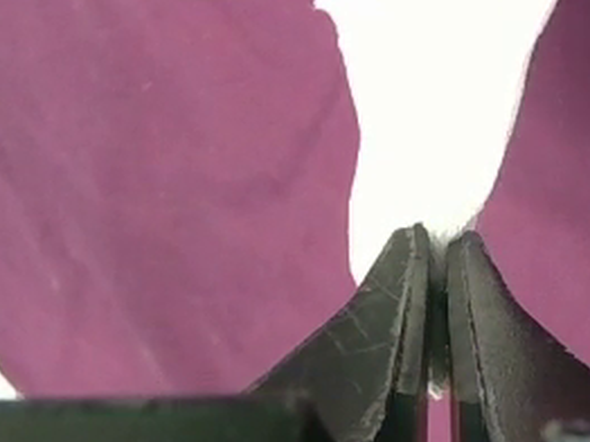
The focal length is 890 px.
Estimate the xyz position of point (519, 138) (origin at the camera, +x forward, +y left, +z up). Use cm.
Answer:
(21.6, -5.6, 2.0)

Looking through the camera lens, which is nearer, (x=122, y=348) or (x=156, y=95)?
(x=156, y=95)

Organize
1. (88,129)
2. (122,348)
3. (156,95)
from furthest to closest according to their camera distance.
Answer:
(122,348) → (88,129) → (156,95)

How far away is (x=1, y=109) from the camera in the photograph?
407mm

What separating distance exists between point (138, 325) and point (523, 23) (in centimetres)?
29.1

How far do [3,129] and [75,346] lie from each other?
10.8 centimetres

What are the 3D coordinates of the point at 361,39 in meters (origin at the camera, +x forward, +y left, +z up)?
(0.159, -0.012, 0.033)

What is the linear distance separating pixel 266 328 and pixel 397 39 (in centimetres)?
19.4

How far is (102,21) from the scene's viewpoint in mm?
325

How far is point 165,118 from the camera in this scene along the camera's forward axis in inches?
12.66

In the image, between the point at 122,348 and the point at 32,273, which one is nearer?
the point at 122,348

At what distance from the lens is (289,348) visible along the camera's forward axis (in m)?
0.325

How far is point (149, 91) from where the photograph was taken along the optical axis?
32.2 cm

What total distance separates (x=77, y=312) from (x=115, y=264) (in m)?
0.056

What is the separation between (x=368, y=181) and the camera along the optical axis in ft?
0.525

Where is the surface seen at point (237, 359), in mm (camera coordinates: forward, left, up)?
(353, 21, -52)

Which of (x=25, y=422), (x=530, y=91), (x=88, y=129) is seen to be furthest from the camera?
(x=88, y=129)

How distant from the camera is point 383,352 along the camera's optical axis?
92 mm

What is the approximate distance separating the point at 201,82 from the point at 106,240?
0.113 metres

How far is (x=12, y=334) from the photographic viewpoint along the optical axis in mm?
499

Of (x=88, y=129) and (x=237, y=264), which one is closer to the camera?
(x=237, y=264)

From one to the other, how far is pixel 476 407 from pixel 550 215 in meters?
0.150

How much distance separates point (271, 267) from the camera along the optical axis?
313 millimetres
